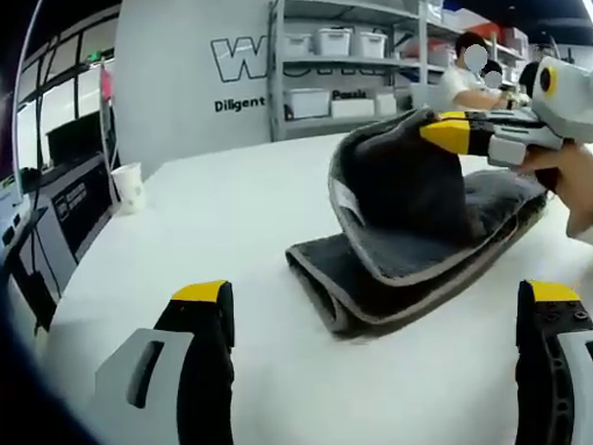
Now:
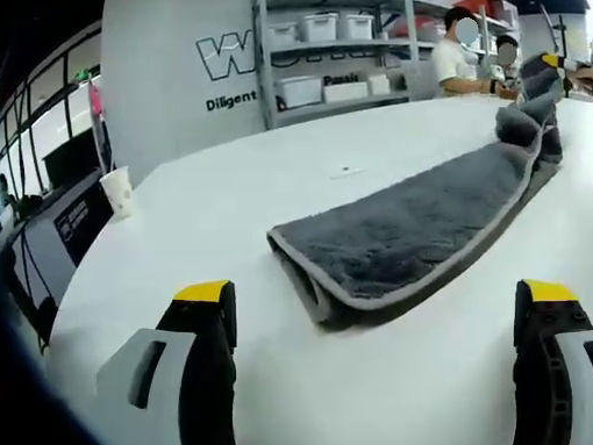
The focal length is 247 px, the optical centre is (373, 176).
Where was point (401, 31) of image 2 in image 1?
[413, 53]
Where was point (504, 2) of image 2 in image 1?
[515, 31]
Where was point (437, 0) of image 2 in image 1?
[451, 24]
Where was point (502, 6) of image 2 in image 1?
[513, 34]
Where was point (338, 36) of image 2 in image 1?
[351, 52]
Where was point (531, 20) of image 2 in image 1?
[541, 50]
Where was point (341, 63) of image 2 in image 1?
[350, 78]
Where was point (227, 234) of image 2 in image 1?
[241, 244]
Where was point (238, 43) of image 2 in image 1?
[252, 48]
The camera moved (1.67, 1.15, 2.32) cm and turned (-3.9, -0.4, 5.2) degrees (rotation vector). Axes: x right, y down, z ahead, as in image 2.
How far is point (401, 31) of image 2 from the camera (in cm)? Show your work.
Same point in image 1: (413, 53)
Lens distortion: too large to triangulate
Depth by eye ≈ 284.4 cm
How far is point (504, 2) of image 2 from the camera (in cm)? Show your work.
Same point in image 1: (515, 31)
Lens distortion: too large to triangulate
Depth by eye ≈ 380.8 cm
